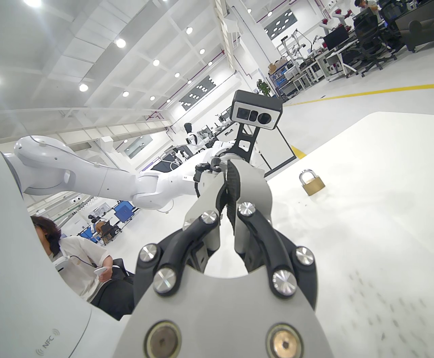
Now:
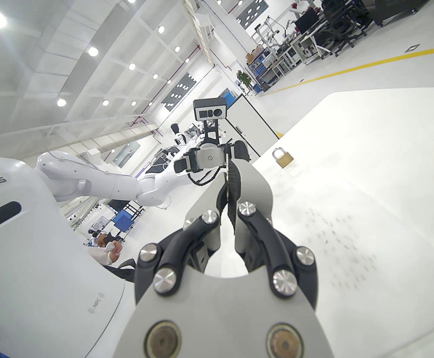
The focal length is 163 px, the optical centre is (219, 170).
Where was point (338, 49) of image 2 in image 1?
[365, 70]
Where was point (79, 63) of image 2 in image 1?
[106, 52]
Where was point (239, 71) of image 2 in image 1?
[260, 80]
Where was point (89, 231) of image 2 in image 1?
[88, 216]
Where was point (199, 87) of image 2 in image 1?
[218, 91]
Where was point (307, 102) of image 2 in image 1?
[327, 120]
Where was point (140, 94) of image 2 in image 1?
[160, 90]
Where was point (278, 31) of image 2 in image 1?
[304, 45]
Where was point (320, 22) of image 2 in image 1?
[350, 41]
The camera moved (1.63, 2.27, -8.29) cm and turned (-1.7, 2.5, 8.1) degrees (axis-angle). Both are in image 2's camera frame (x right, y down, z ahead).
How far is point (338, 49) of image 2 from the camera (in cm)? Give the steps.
Same point in image 1: (365, 70)
Lens distortion: too large to triangulate
Estimated depth ≈ 347.9 cm
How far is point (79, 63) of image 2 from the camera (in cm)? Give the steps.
Same point in image 1: (106, 52)
Lens distortion: too large to triangulate
Estimated depth ≈ 317.5 cm
